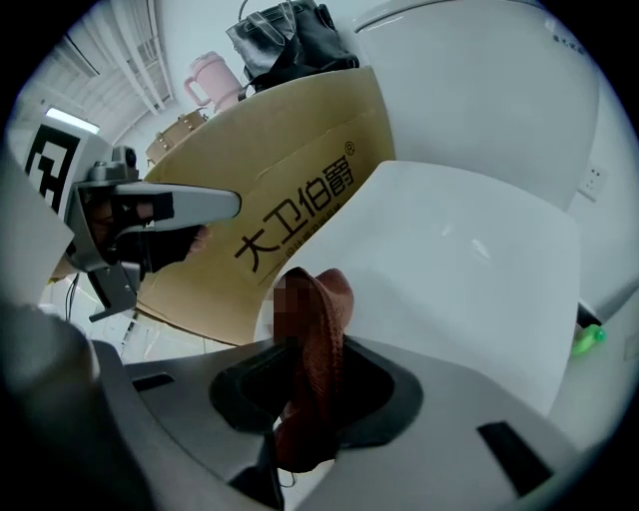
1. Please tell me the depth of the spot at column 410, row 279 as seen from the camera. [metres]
0.148 meters
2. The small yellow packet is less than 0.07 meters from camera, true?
I don't see the small yellow packet anywhere in the frame.
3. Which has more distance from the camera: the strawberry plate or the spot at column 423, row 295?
I don't see any strawberry plate in this image.
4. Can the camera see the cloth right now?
Yes
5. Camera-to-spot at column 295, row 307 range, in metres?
0.105 meters
